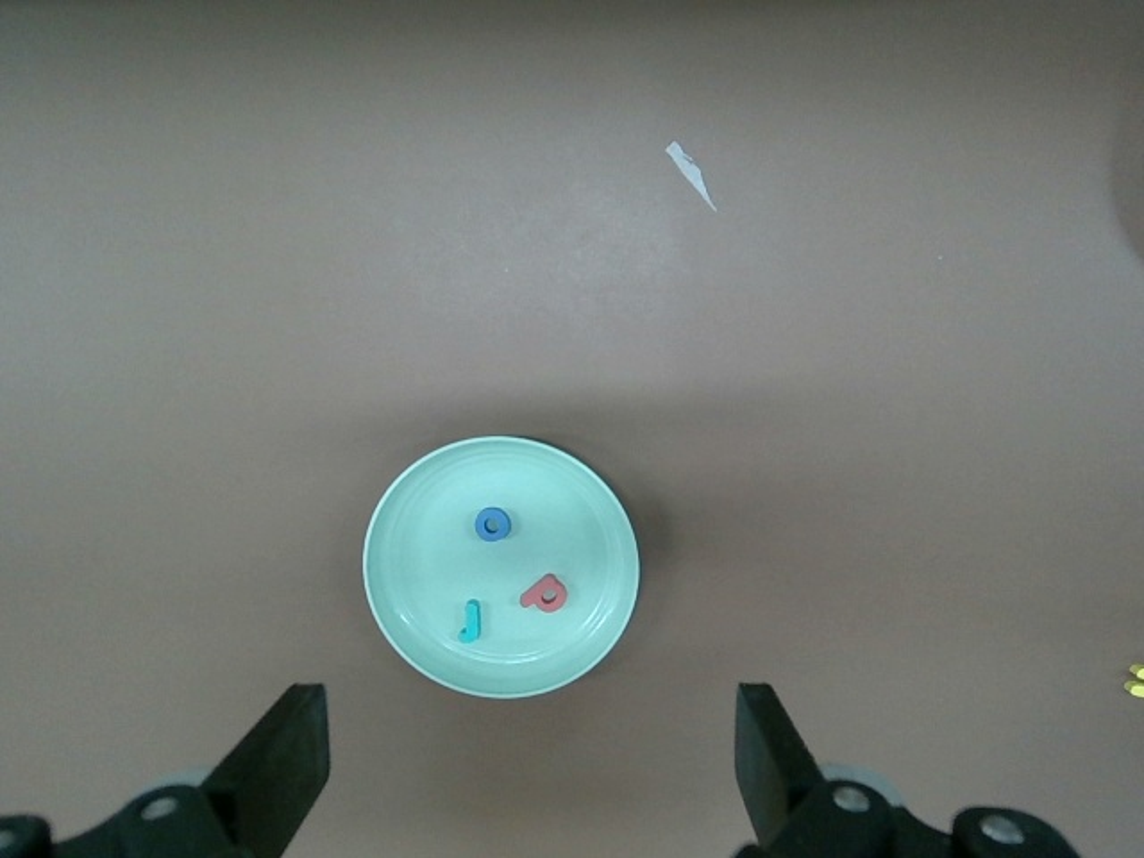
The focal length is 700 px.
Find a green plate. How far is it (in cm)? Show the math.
Position in the image: (431, 563)
Endpoints: (365, 567), (637, 567)
Span in the image = 637 - 365 = 272 px
Real span ~ 19.4 cm
Depth = focal length * real span / span in the image = 700 * 19.4 / 272 = 49.9 cm
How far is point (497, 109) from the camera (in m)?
0.470
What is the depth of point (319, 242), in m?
0.483
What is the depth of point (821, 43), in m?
0.463
